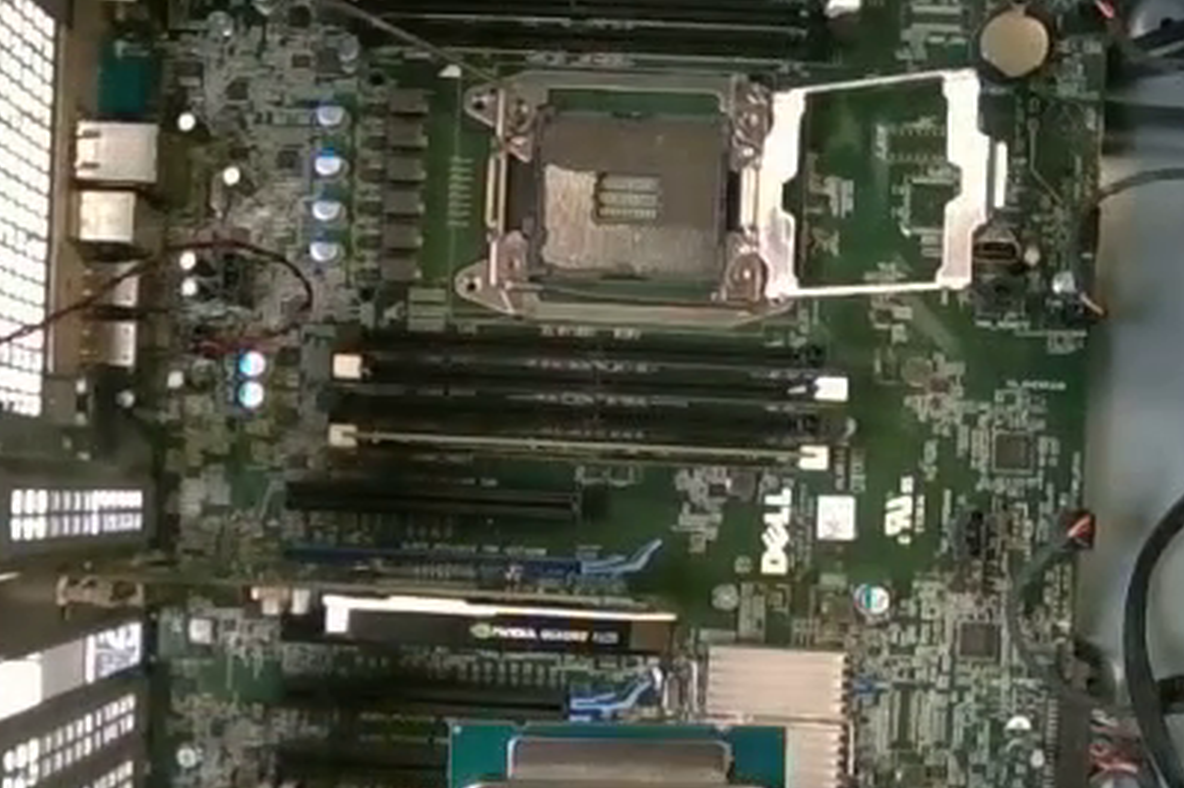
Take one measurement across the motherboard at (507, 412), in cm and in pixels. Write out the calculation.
Physical size ~ 29.1 cm
Edge pixels: (142, 409), (1081, 418)
Size in pixels = sqrt((1081 - 142)**2 + (418 - 409)**2) = 939 px
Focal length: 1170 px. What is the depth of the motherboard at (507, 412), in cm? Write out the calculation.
Depth = focal length * physical size / size in pixels = 1170 * 29.1 / 939 = 36.3 cm
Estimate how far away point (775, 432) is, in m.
0.356
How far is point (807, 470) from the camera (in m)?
0.360
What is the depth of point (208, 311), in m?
0.361
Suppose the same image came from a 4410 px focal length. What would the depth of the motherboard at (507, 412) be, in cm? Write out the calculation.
Depth = focal length * physical size / size in pixels = 4410 * 29.1 / 939 = 136.7 cm
